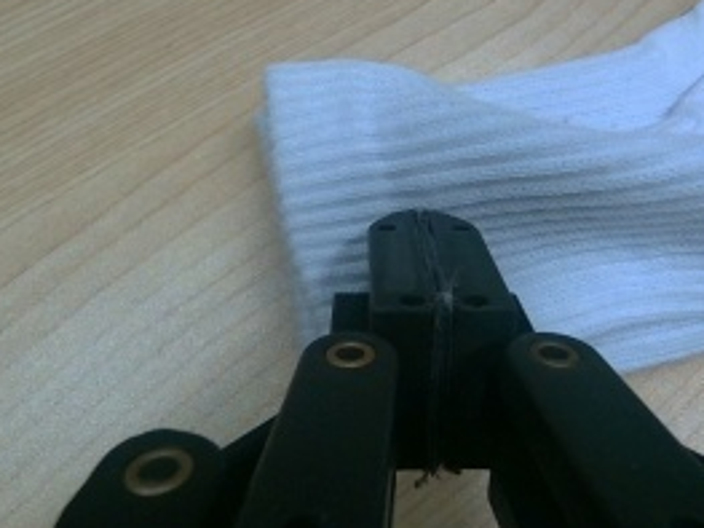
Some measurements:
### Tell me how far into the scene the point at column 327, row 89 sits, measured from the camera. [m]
Somewhere near 0.110 m.

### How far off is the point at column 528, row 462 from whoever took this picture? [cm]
Its depth is about 6.7 cm.

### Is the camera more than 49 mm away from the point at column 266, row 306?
Yes

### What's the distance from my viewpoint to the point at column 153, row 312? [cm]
Roughly 11.8 cm from the viewpoint.

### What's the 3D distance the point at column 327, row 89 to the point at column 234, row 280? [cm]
~4.3 cm

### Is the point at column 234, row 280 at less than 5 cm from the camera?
No

